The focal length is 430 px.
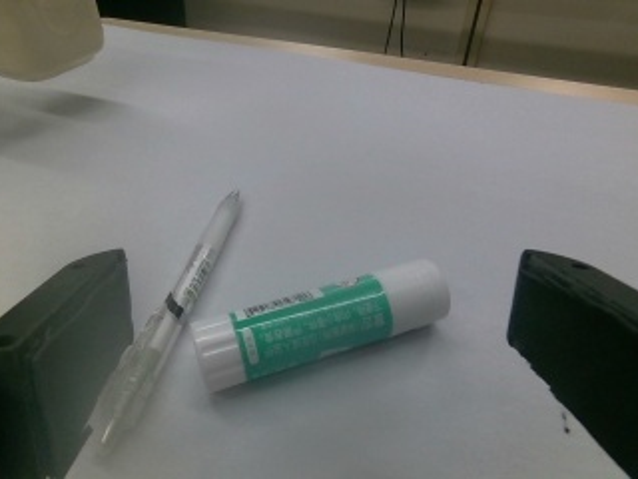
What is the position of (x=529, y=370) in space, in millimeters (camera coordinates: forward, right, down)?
(165, 76, 48)

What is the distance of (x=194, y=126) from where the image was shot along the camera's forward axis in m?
0.313

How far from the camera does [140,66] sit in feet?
1.350

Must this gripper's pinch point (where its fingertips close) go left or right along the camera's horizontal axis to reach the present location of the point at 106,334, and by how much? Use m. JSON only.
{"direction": "left", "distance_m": 0.039}

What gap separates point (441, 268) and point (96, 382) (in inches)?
6.45

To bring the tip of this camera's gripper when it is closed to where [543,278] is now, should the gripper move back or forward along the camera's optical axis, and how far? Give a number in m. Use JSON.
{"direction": "back", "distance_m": 0.024}

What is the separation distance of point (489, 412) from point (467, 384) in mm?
11

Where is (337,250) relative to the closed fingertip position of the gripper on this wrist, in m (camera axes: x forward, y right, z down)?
(0.101, 0.010, -0.001)

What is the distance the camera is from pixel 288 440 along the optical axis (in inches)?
5.57

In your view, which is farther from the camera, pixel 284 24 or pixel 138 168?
pixel 284 24

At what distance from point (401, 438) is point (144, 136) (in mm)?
259

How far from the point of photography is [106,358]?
0.079 metres

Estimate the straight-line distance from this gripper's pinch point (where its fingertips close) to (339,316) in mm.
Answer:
47

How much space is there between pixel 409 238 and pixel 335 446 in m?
0.113

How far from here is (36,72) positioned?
28.3 centimetres

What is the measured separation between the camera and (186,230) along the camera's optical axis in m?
0.222

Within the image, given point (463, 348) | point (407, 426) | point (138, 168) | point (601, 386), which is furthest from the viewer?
point (138, 168)

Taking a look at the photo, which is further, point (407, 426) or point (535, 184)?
point (535, 184)

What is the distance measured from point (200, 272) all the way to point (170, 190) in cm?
8.2

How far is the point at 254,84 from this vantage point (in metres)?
0.377

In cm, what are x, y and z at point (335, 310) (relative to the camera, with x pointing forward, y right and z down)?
(15.4, 0.6, 2.5)

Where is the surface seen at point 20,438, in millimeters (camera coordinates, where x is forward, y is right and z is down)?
(57, -42, 28)

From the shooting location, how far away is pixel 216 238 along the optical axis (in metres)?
0.211

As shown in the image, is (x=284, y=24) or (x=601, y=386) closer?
(x=601, y=386)

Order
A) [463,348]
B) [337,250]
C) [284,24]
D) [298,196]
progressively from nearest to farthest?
[463,348] → [337,250] → [298,196] → [284,24]

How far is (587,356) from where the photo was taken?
0.080 m

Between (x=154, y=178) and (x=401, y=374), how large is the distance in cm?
18.5
